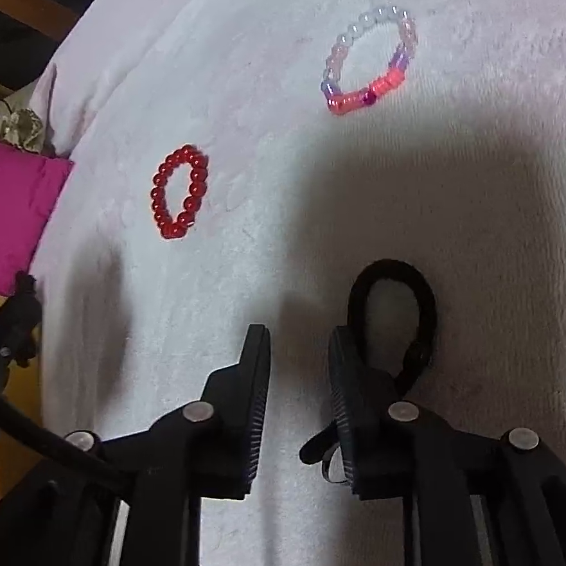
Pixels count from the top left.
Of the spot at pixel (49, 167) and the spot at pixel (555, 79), the spot at pixel (555, 79) is lower.
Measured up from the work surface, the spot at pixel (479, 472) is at 3.0 cm.
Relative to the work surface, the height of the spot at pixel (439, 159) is 0.0 cm.
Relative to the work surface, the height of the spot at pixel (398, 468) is 3.9 cm.
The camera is 11.3 cm above the work surface.
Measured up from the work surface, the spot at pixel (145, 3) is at 2.4 cm.
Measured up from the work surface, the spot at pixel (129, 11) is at 3.3 cm.
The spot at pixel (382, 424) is 3.7 cm above the work surface.
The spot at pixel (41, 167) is 3.2 cm above the work surface.
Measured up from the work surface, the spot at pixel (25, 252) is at 1.8 cm.
